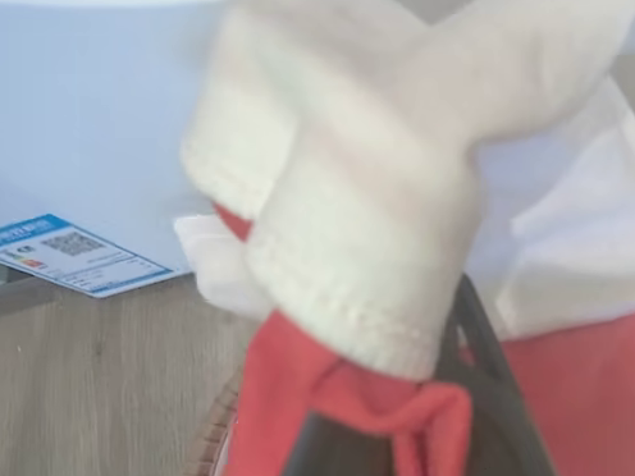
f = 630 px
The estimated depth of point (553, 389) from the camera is 10 centimetres.
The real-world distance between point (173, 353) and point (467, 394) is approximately 44 centimetres.
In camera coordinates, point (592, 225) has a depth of 11 centimetres.
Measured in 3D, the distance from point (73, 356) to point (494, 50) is 52 centimetres.
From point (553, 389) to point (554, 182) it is 4 centimetres.
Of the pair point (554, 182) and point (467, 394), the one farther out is point (554, 182).
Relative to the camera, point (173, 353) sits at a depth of 49 centimetres.
